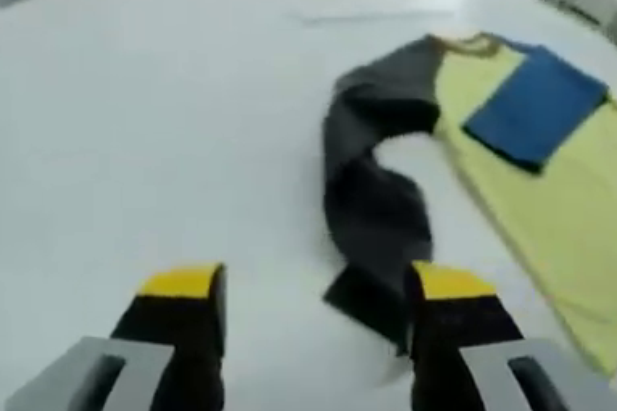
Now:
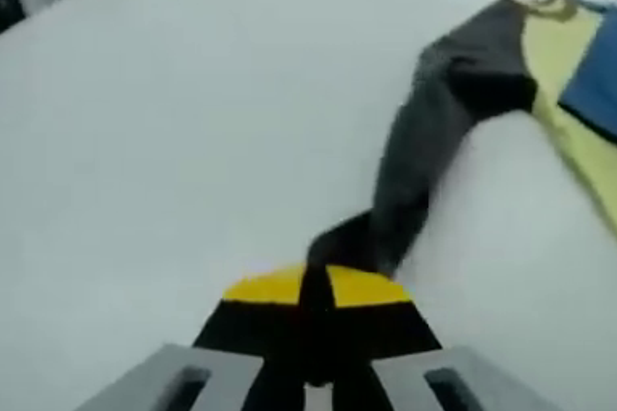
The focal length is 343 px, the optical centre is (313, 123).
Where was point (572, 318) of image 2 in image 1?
hidden
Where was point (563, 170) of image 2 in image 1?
[459, 184]
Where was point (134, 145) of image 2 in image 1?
[77, 141]
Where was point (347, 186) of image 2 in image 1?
[256, 186]
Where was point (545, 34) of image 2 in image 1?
[461, 68]
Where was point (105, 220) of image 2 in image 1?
[46, 202]
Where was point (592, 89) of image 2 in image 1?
[499, 117]
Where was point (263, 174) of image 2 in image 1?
[186, 172]
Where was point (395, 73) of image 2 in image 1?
[313, 96]
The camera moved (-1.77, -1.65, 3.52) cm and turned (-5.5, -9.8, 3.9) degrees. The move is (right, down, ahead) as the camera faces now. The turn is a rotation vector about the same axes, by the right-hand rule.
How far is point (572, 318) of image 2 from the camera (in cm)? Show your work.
Same point in image 1: hidden, so can't triangulate
Estimated depth ≈ 12.1 cm
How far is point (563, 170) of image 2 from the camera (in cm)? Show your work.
Same point in image 1: (459, 184)
Lens distortion: too large to triangulate
Estimated depth ≈ 19.1 cm
